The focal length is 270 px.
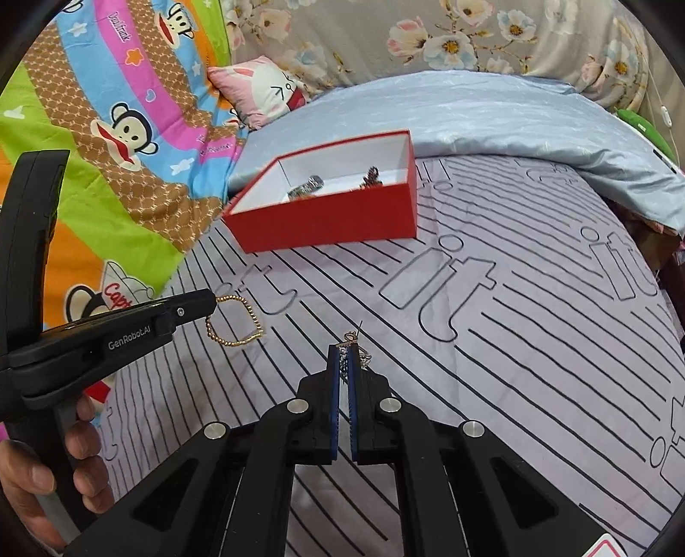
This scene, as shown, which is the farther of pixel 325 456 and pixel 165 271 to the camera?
pixel 165 271

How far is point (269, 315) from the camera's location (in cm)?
25.6

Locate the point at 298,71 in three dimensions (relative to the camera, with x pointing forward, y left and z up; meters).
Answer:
(0.926, 0.200, 0.938)

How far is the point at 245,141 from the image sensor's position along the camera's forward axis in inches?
28.34

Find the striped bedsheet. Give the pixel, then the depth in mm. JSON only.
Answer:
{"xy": [536, 343], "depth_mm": 157}

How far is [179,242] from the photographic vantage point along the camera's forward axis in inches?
18.35

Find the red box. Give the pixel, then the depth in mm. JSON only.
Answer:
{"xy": [330, 218], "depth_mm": 274}

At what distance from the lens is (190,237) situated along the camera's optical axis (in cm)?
49.5

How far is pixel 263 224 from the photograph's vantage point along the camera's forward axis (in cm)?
29.9

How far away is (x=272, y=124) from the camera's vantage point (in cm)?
82.4

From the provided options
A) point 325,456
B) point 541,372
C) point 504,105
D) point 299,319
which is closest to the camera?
point 325,456

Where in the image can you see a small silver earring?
(354, 341)

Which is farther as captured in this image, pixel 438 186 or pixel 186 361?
pixel 438 186

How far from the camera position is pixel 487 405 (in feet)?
0.472

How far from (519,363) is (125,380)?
1.426 ft

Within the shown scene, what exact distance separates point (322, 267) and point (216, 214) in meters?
0.348

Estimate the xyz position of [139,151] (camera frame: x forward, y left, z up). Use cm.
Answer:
(43.0, 46.7, 29.9)

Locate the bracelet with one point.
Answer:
[234, 320]

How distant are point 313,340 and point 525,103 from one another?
79.7cm

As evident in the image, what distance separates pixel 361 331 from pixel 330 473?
11.5cm

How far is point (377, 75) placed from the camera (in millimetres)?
902
